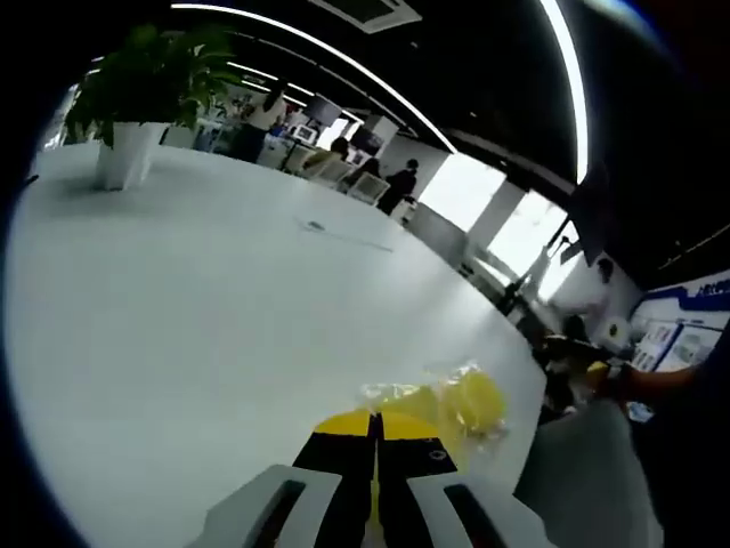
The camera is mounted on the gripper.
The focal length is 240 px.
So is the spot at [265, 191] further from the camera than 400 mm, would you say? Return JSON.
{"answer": true}
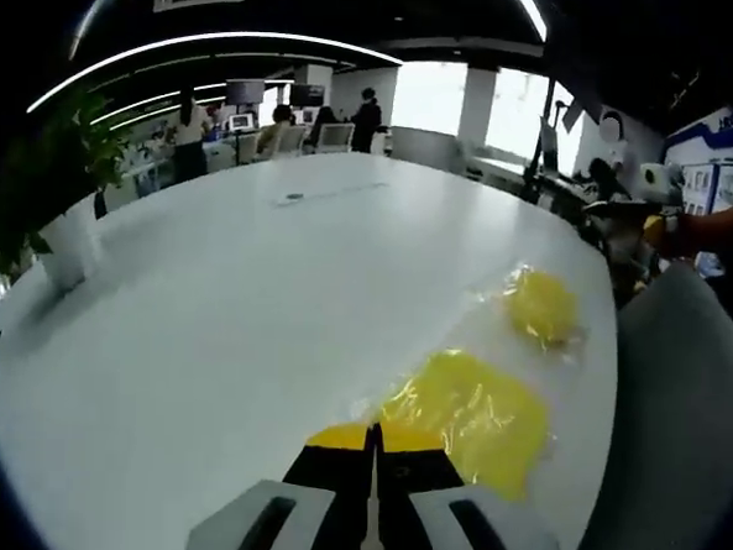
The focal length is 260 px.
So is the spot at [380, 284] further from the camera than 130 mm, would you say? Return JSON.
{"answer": true}
